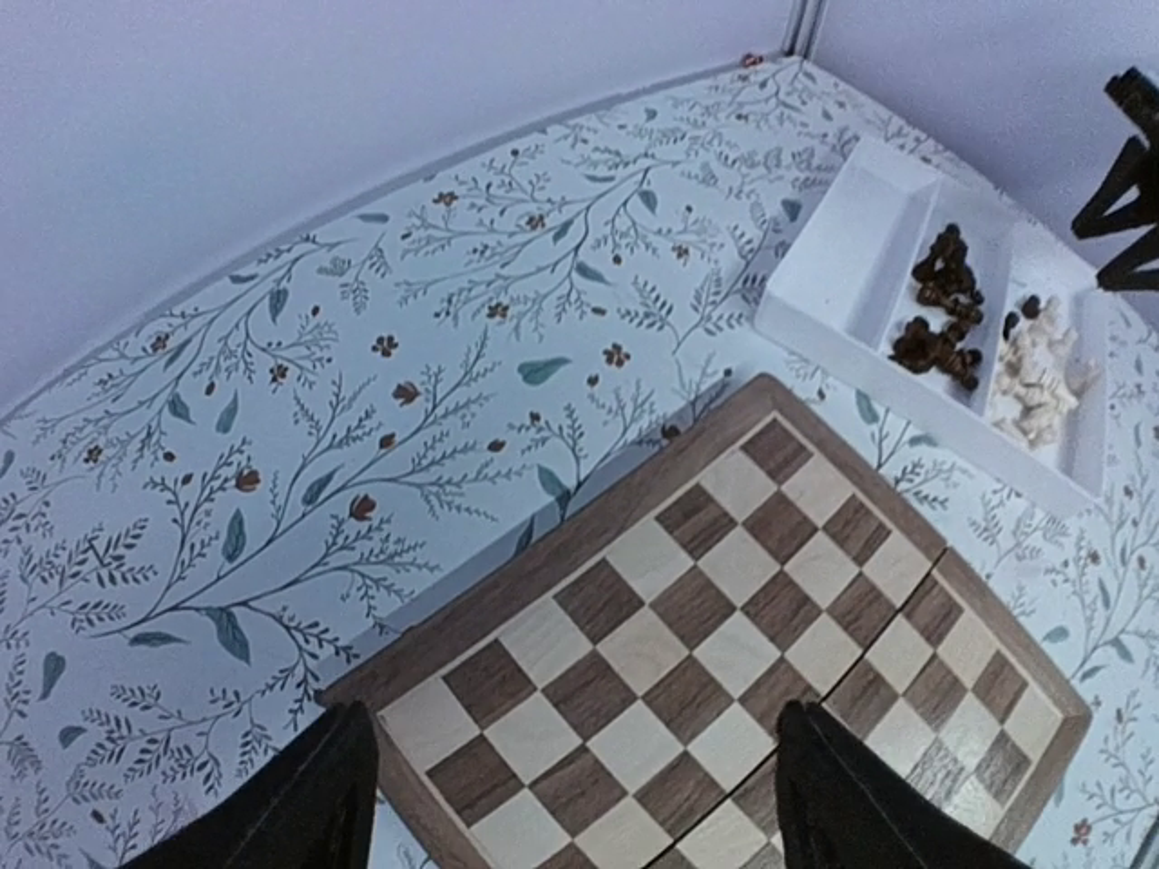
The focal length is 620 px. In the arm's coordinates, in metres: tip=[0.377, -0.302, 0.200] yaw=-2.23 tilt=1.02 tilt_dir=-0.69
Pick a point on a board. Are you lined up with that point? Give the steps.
Board: at (576, 716)
Spot straight below the gripper: (556, 763)
Gap right in the picture ≈ 0.008 m
Gap up in the picture ≈ 0.020 m
Picture right, in the arm's axes = (cos(yaw), sin(yaw)) = (cos(-2.23), sin(-2.23)) = (-0.612, -0.790)
Picture up, in the arm's axes = (-sin(yaw), cos(yaw)) = (0.790, -0.612)
Move = gap right × picture right + gap up × picture up = 0.008 × (-0.612, -0.790) + 0.020 × (0.790, -0.612) = (0.011, -0.019) m
Target = tip + move = (0.377, -0.302) + (0.011, -0.019) = (0.388, -0.321) m
Distance to move = √(0.011² + (-0.019)²) = 0.022 m
Lined up (within 0.02 m)? 0.022 ≥ 0.02, so no
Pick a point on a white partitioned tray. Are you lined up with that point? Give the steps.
White partitioned tray: at (839, 299)
Spot straight below the gripper: (556, 763)
Gap right in the picture ≈ 0.195 m
Gap up in the picture ≈ 0.285 m
Picture right, in the arm's axes = (cos(yaw), sin(yaw)) = (cos(-2.23), sin(-2.23)) = (-0.612, -0.790)
Picture up, in the arm's axes = (-sin(yaw), cos(yaw)) = (0.790, -0.612)
Move = gap right × picture right + gap up × picture up = 0.195 × (-0.612, -0.790) + 0.285 × (0.790, -0.612) = (0.106, -0.328) m
Target = tip + move = (0.377, -0.302) + (0.106, -0.328) = (0.483, -0.630) m
Distance to move = √(0.106² + (-0.328)²) = 0.345 m
Lined up (within 0.02 m)? 0.345 ≥ 0.02, so no
